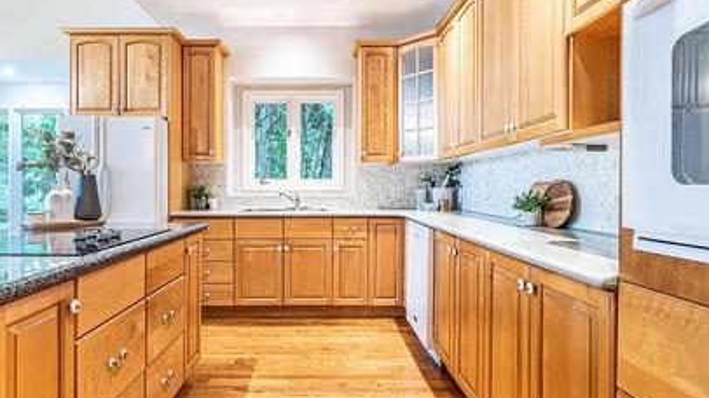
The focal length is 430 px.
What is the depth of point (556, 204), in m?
2.304
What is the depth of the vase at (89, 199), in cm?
222.5
